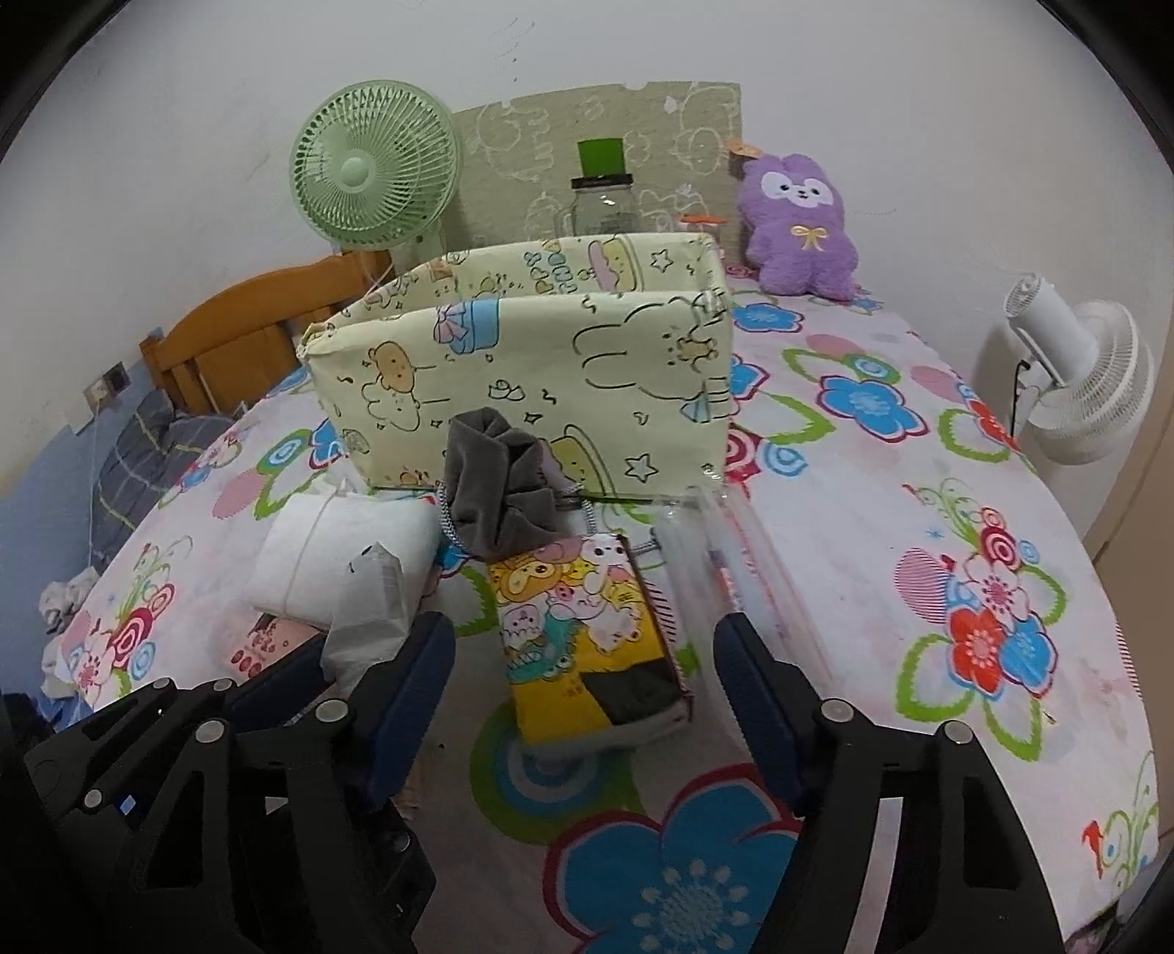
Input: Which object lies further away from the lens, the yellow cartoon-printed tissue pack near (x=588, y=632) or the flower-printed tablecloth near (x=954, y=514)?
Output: The flower-printed tablecloth.
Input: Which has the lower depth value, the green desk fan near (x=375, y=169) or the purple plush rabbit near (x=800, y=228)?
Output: The green desk fan.
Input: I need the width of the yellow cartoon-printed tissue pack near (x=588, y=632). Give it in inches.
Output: 1.9 inches.
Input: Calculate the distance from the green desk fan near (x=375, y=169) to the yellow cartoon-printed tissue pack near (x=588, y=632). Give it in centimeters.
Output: 49.2 centimeters.
